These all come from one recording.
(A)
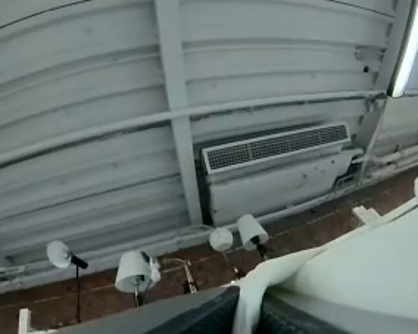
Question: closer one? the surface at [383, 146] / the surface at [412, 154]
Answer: The surface at [412, 154].

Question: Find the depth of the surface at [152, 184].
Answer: 1.74 m.

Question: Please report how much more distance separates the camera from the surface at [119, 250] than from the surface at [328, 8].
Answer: 0.47 m.

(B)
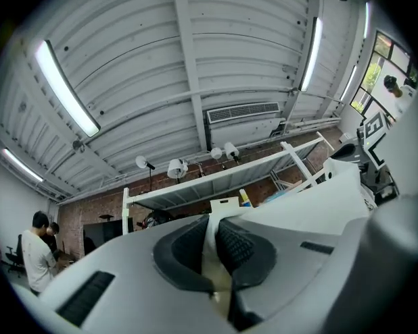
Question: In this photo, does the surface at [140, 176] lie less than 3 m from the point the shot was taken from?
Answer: Yes.

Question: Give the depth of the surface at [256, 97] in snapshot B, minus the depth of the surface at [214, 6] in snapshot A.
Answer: 0.33 m.

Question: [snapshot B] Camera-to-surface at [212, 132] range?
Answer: 1.41 m.

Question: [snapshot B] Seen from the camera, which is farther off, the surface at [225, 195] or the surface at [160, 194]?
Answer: The surface at [225, 195].

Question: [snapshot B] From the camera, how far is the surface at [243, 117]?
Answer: 1.32 m.

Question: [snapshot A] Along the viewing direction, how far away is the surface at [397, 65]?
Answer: 1.19 m.

